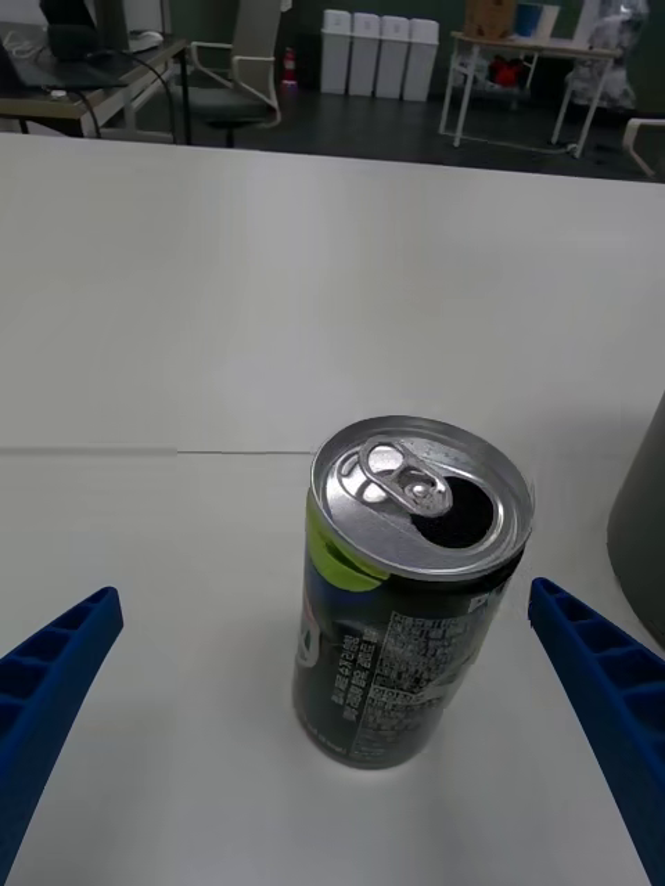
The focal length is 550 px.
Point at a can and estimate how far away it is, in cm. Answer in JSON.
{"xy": [408, 555], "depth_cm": 11.3}
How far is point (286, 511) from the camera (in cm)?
25.8
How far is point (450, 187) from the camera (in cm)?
67.3
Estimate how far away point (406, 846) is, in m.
0.160
